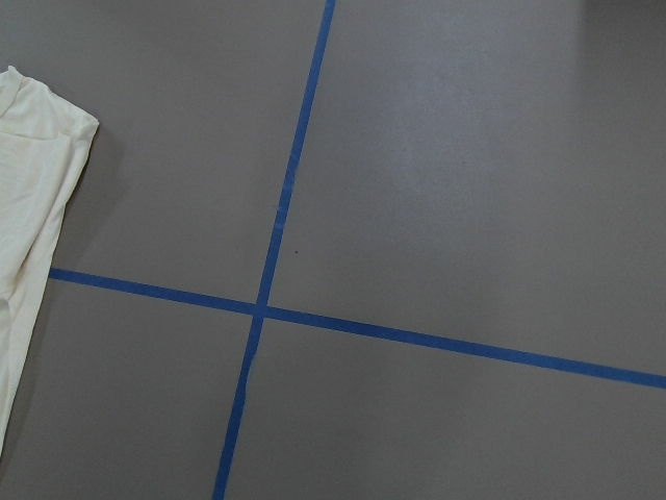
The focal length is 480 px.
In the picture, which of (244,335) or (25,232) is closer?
(244,335)

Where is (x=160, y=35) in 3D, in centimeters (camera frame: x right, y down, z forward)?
(-17.9, -21.9, 49.6)

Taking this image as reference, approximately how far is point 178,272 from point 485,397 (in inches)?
11.23

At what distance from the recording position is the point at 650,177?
43.1 cm

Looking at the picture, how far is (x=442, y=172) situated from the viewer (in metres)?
0.443

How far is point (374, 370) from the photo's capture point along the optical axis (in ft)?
1.325

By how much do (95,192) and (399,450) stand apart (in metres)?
0.361

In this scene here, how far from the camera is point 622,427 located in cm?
38.3

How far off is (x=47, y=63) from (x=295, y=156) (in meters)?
0.284

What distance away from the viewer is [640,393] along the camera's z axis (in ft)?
1.274

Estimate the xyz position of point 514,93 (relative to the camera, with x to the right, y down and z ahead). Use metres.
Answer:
(0.172, -0.148, 0.458)

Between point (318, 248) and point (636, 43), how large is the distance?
0.366 meters

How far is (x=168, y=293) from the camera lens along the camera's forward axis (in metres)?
0.430

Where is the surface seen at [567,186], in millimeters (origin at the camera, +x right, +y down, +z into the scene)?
(210, -55, 433)

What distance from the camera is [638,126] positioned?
44.3 cm

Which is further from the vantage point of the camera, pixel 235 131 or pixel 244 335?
pixel 235 131

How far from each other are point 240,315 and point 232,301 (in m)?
0.014

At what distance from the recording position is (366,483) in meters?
0.383

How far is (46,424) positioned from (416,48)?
48.1 cm

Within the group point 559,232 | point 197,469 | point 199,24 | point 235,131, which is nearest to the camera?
point 197,469

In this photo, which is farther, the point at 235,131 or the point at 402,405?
the point at 235,131

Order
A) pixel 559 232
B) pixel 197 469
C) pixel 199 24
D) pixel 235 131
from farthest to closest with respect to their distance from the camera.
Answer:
pixel 199 24
pixel 235 131
pixel 559 232
pixel 197 469

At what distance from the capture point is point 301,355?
1.345 feet
